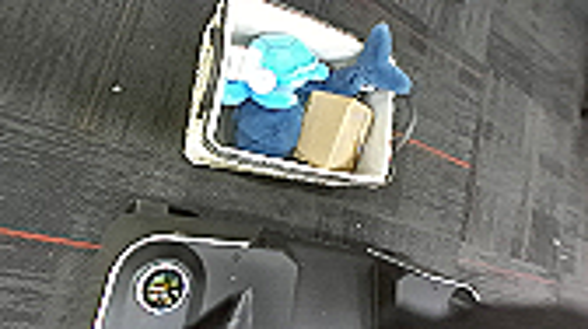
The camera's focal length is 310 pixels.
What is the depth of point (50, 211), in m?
0.537
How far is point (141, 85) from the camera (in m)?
0.609
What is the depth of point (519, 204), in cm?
116.5
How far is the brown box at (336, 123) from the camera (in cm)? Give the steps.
Actual size ≈ 13.4 cm
Opposite edges: (326, 169), (342, 97)
Apparent size = √((342 - 326)² + (169 - 97)²) = 74 px
Distance from the camera = focal length × actual size / apparent size = 310 × 13.4 / 74 = 56.1 cm
